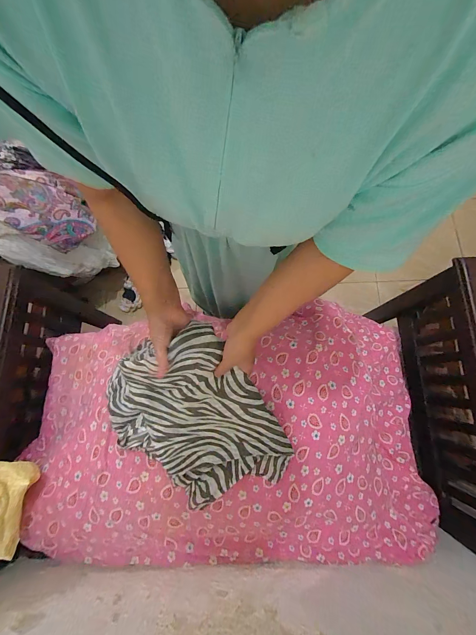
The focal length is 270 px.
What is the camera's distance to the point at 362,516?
539 millimetres

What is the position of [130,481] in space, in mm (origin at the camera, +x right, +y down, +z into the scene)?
(-204, 313, 518)

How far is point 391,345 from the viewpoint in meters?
0.679

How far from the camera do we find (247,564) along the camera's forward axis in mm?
574

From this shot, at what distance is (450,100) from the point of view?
14.4 centimetres

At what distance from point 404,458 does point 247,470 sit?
0.378 metres

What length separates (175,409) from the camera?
0.490 m

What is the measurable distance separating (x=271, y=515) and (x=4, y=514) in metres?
0.478

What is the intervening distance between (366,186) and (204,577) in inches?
28.31

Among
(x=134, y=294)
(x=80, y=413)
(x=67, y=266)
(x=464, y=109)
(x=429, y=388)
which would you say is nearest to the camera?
(x=464, y=109)

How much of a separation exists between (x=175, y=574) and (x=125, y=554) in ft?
0.364

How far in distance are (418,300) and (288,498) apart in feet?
2.243

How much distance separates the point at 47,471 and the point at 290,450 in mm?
503

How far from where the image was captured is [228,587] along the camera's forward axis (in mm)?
518

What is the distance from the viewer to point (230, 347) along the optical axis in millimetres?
425

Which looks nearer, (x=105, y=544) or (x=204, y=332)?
(x=204, y=332)

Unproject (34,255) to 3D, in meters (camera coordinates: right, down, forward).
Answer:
(-0.621, -0.189, 0.831)

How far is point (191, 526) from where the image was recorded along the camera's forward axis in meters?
0.533

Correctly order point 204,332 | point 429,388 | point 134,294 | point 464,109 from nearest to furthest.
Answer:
point 464,109
point 204,332
point 429,388
point 134,294

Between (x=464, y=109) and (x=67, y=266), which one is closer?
(x=464, y=109)

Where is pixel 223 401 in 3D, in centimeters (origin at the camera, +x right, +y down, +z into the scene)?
(-2.6, 14.7, 47.7)

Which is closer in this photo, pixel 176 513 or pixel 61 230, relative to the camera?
pixel 176 513

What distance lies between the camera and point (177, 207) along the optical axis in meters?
0.267
